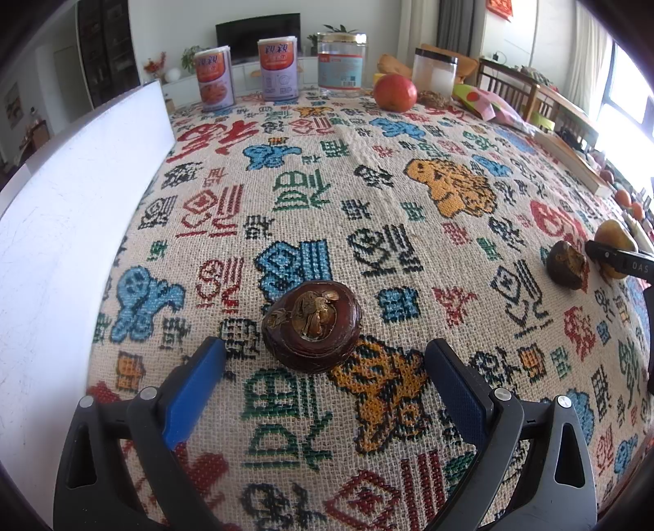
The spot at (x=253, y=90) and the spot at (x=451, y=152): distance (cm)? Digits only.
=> 266.6
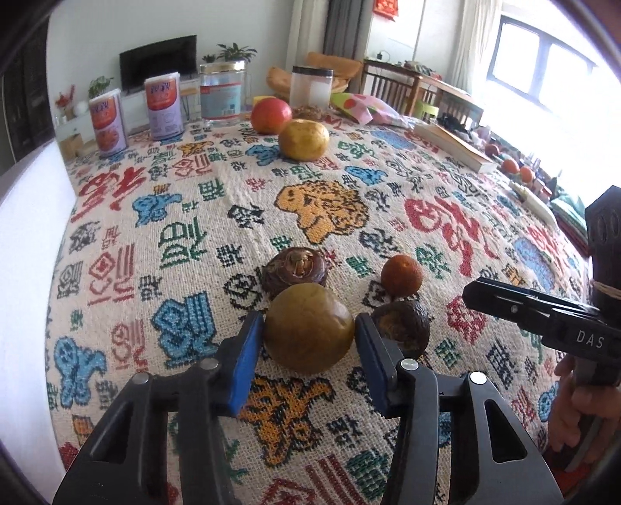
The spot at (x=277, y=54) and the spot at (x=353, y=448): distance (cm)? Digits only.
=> 317.1
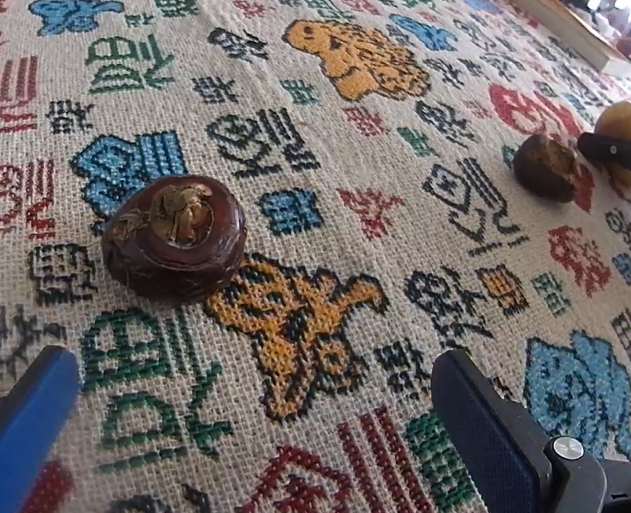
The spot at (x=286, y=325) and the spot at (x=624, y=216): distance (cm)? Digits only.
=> 25.6
